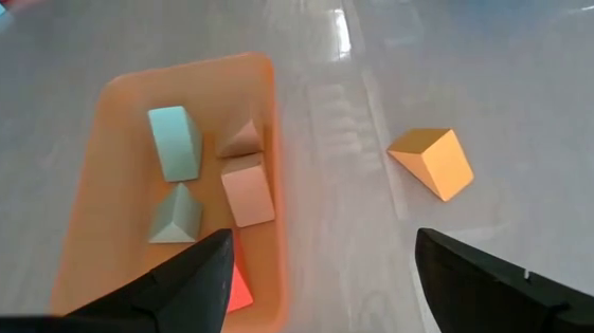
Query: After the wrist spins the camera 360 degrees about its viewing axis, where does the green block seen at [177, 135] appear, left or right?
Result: left
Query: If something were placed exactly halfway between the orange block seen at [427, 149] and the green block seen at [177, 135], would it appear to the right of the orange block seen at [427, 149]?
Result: no
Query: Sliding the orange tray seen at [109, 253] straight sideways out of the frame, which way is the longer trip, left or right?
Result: right
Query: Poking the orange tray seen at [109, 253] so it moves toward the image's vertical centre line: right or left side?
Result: left
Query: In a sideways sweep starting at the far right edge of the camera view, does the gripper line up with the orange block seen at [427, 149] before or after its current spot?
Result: before
